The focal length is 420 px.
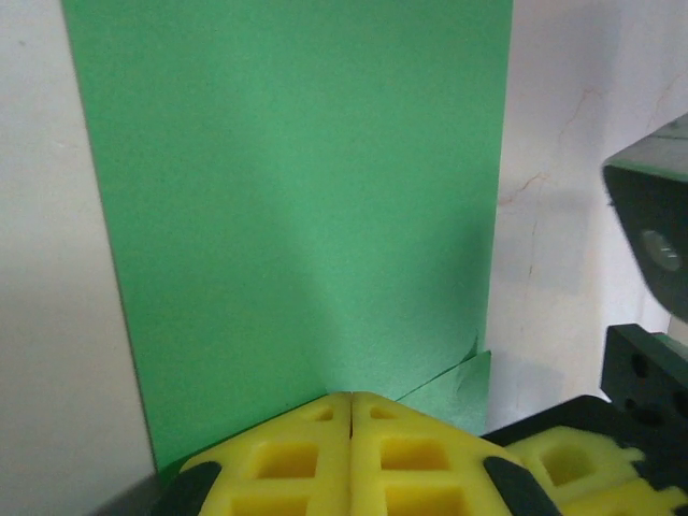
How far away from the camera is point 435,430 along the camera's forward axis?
0.072 metres

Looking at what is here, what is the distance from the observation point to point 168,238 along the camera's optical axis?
0.061 metres

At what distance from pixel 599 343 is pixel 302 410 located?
9.77 inches

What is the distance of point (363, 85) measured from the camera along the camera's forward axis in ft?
0.272

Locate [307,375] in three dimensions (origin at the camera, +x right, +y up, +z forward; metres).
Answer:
(-0.007, -0.024, 0.086)

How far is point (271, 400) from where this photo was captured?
0.080m

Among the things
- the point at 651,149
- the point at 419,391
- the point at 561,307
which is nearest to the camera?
the point at 651,149

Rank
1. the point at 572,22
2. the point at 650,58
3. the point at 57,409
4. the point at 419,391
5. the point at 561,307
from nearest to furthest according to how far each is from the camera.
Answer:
the point at 57,409, the point at 419,391, the point at 572,22, the point at 561,307, the point at 650,58

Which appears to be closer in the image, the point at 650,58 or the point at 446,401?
the point at 446,401

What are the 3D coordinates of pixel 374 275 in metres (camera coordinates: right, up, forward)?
(0.007, -0.004, 0.095)

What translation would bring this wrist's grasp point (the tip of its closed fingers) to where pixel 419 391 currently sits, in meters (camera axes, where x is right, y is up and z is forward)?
(0.019, -0.003, 0.024)

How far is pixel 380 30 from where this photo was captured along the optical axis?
0.273ft

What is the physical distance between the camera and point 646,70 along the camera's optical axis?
0.231 m

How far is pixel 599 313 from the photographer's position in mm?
249

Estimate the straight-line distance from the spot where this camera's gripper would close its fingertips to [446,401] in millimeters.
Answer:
48

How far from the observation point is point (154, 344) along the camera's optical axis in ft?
0.202

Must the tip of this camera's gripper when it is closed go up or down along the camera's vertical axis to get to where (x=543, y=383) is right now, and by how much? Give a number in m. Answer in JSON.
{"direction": "down", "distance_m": 0.024}

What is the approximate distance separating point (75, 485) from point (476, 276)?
109 mm

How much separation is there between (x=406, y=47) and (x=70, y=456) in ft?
0.308

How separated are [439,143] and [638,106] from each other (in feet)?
0.644

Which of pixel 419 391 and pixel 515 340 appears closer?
pixel 419 391

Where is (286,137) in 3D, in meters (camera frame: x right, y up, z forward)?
(-0.010, 0.021, 0.072)

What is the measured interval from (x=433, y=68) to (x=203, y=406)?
0.283 ft

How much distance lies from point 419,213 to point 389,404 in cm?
4.6

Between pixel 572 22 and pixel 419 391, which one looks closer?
pixel 419 391

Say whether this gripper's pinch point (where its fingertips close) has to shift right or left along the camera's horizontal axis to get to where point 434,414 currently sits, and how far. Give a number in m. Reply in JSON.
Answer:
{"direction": "right", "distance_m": 0.025}

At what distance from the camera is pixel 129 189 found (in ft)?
0.183
